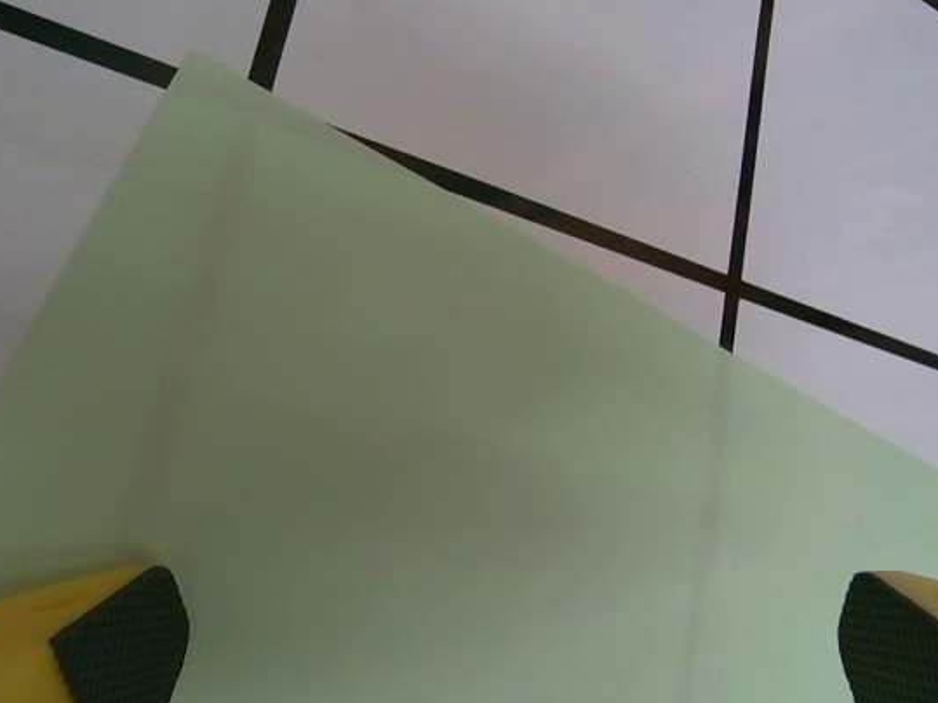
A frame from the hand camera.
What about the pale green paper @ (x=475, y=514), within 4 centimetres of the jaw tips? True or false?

true

